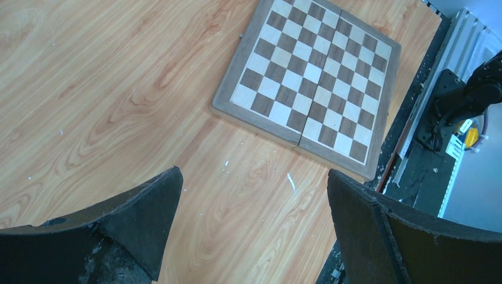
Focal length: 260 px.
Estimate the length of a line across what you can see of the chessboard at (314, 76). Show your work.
True span ≈ 28.4 cm
Opposite edges: (239, 42), (387, 109)
Span in the image = √((387 − 239)² + (109 − 42)²) = 162 px
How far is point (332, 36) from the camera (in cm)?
45.7
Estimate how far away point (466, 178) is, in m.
0.502
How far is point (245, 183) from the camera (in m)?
0.382
